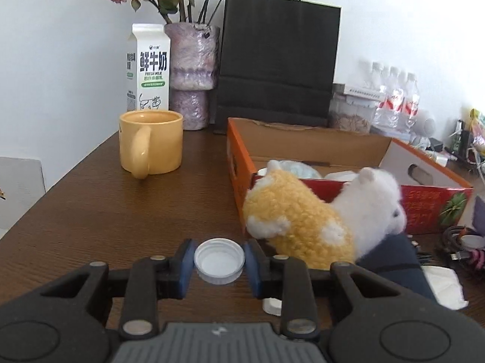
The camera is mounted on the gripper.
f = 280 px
- Which statement about distance from the camera is false: the yellow mug is nearer or the white bottle cap located at (218, 257) is nearer?
= the yellow mug is nearer
- If you set aside whichever of the white bottle cap located at (218, 257) and the yellow mug is farther from the camera, is the white bottle cap located at (218, 257) what remains?
= yes
